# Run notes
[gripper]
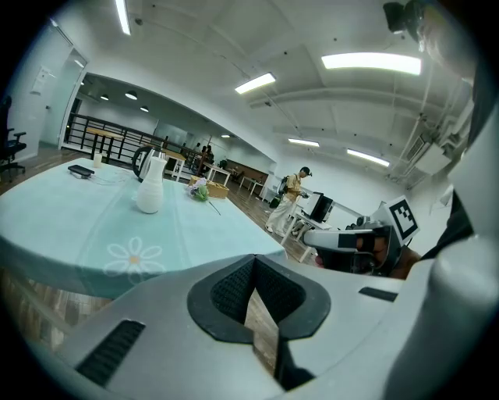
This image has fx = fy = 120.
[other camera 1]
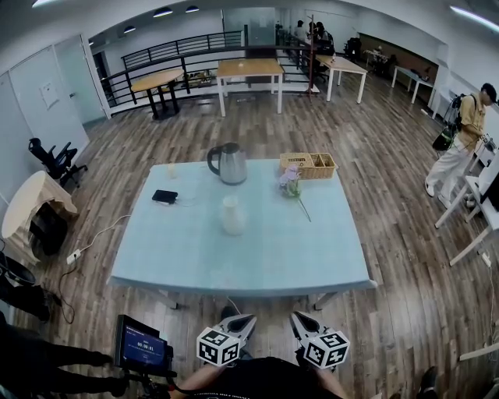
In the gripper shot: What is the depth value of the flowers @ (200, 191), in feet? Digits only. 2.2
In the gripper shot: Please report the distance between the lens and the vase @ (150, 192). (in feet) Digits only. 1.1
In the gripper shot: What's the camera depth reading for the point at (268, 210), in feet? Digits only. 14.2
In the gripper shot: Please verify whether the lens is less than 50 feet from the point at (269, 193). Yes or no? Yes.
